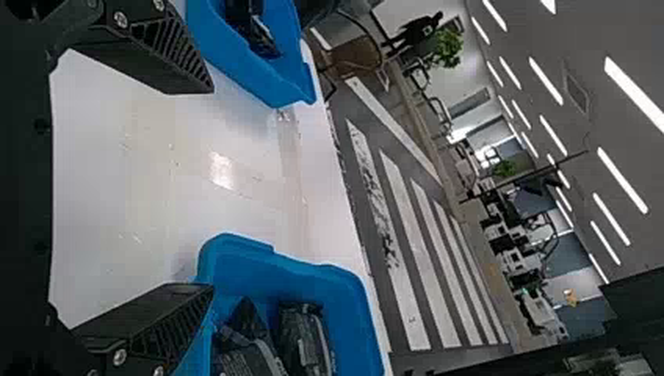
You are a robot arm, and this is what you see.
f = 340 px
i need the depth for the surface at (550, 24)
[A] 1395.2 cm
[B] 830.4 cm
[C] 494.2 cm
C
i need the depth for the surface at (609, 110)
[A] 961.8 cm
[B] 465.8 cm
B
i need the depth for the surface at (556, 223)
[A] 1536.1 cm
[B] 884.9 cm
B
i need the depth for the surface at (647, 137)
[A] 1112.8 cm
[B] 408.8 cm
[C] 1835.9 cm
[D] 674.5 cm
B
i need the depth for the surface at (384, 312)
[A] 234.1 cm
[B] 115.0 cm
A
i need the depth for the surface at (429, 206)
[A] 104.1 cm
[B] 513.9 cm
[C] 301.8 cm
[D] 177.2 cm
B
